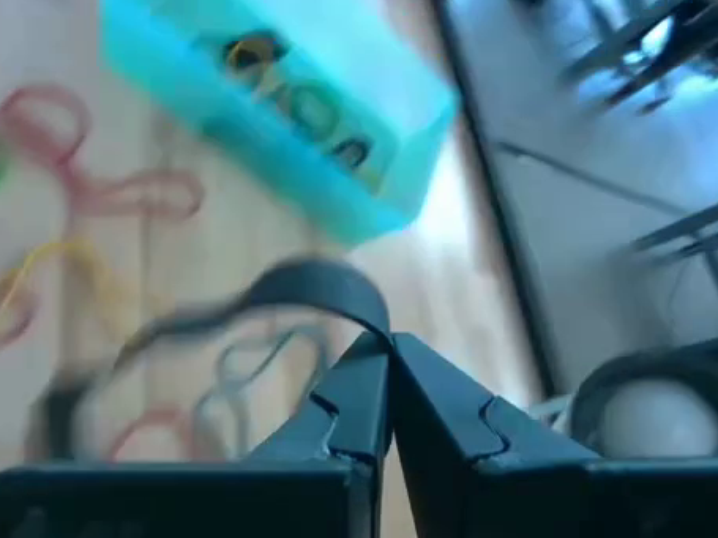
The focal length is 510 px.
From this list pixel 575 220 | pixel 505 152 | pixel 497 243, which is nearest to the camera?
pixel 497 243

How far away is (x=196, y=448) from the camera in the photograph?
284 millimetres

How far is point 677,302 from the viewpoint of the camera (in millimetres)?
2787

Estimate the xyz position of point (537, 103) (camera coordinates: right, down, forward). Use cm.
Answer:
(97.5, -90.6, 282.4)

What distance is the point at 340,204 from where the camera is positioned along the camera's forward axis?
0.373m

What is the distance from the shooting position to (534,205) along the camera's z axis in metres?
2.362

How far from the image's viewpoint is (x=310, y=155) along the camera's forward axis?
0.343 meters

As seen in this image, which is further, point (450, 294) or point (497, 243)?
point (497, 243)

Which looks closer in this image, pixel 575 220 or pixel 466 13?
pixel 575 220

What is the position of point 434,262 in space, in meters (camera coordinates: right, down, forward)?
(0.069, -0.006, 0.470)

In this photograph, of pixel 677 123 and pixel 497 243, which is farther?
pixel 677 123

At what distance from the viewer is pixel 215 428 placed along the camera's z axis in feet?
0.966

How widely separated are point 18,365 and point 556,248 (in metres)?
2.334

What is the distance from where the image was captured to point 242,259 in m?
0.349

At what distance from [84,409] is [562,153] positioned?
112.50 inches

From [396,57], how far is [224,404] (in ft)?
1.153

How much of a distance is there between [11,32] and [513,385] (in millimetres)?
464

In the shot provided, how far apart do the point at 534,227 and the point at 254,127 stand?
212.6cm

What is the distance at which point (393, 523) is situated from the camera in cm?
33.9

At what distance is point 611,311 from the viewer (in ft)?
7.899

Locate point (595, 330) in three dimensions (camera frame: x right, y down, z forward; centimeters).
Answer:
(103.5, 26.9, 225.6)

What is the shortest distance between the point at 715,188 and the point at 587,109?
5.586ft

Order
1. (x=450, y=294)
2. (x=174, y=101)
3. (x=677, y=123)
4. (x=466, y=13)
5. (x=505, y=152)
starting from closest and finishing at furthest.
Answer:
(x=174, y=101), (x=450, y=294), (x=505, y=152), (x=466, y=13), (x=677, y=123)
